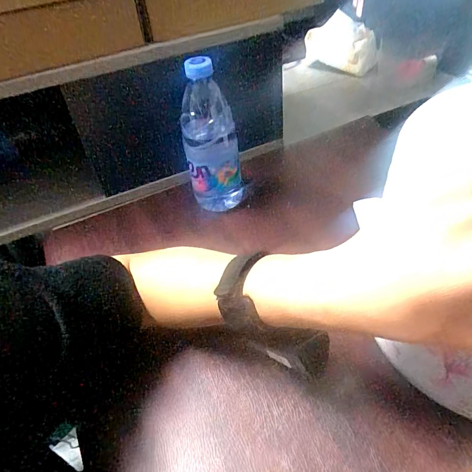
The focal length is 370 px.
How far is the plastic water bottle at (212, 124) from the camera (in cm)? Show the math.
Edges: (195, 57), (221, 211)
Physical size ≈ 20.2 cm
Apparent size = √((221 − 195)² + (211 − 57)²) = 156 px
Distance from the camera = focal length × physical size / apparent size = 370 × 20.2 / 156 = 47.9 cm
